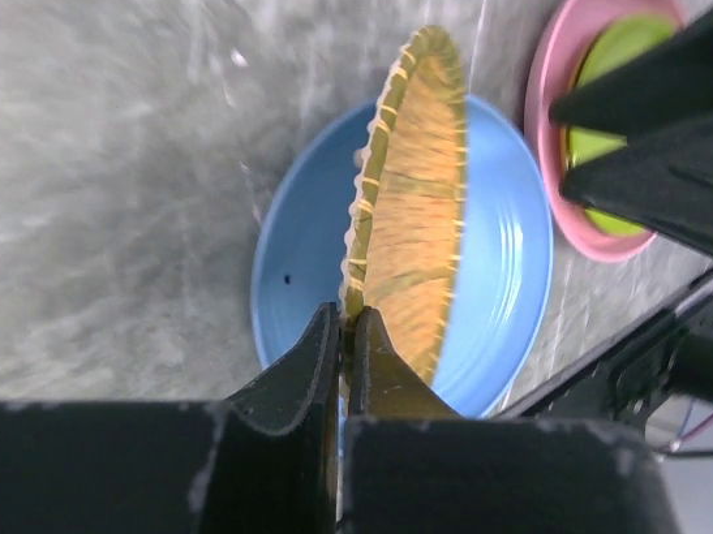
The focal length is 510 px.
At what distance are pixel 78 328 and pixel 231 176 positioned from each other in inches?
3.51

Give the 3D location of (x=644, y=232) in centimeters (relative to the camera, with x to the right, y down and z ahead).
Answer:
(22.3, -2.7, 38.3)

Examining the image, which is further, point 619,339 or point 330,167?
point 619,339

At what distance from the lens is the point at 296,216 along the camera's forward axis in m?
0.246

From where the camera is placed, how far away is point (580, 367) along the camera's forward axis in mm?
415

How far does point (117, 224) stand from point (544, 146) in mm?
240

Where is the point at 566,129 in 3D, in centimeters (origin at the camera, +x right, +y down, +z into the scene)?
(13.5, -8.8, 31.9)

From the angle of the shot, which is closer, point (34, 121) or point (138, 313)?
point (34, 121)

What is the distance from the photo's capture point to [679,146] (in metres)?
0.161

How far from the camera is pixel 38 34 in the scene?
0.607ft

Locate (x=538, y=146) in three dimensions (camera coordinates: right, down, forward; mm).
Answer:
(111, -73, 303)

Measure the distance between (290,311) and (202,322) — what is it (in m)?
0.042

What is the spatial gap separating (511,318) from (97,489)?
31.9cm

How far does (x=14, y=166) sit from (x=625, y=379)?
1.490 feet

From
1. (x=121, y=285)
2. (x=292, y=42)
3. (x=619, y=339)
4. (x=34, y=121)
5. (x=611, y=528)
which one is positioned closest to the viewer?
(x=611, y=528)

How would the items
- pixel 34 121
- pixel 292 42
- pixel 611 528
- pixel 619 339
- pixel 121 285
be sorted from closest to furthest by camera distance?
pixel 611 528 < pixel 34 121 < pixel 121 285 < pixel 292 42 < pixel 619 339

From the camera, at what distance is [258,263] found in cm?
23.9

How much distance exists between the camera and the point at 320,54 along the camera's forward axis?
244 mm

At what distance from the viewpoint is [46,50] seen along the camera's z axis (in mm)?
187

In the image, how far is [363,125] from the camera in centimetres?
23.9

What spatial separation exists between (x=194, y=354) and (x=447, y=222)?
138 millimetres

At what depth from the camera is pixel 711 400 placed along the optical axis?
43.8 cm

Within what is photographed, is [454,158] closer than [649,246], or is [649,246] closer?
[454,158]
